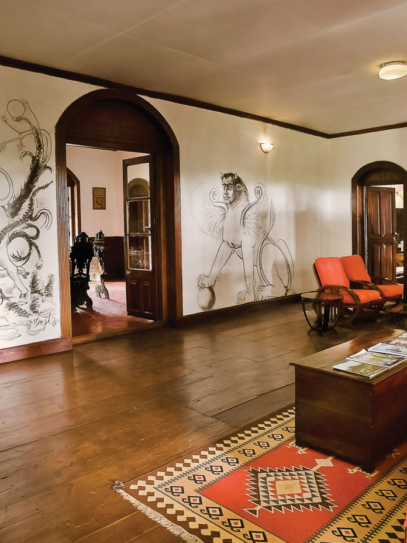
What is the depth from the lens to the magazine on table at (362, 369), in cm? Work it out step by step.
Edge pixels: (332, 367), (386, 367)
Actual span across the view ~ 31.7 cm
Span in pixels = 386 - 332 = 54 px
Focal length ~ 480 px
Depth = focal length * actual span / span in pixels = 480 * 31.7 / 54 = 281.8 cm
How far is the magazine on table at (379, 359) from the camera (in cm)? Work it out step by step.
Edge pixels: (346, 357), (404, 359)
Actual span across the view ~ 36.8 cm
Span in pixels = sqrt((404 - 346)**2 + (359 - 357)**2) = 58 px
Depth = focal length * actual span / span in pixels = 480 * 36.8 / 58 = 304.6 cm
